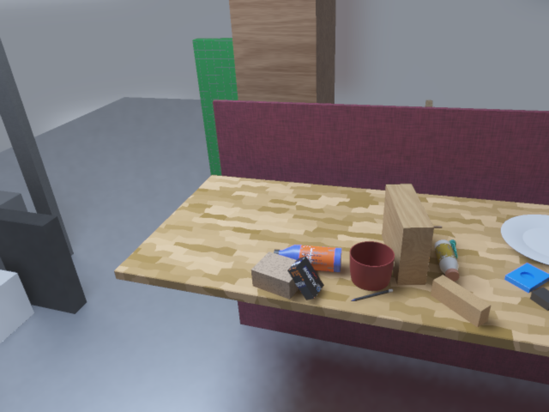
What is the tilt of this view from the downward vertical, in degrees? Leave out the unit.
61
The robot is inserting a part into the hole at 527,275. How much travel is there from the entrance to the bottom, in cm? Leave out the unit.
0.7
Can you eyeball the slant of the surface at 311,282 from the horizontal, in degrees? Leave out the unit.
56
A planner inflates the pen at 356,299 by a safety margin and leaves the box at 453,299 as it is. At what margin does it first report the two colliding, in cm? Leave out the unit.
8.5
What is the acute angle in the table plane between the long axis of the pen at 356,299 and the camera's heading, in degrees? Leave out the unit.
75
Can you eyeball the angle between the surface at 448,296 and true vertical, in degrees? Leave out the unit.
1
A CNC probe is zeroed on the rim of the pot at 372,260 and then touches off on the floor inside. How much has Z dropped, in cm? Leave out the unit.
7.4
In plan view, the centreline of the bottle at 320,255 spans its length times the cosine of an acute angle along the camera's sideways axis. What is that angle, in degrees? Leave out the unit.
12
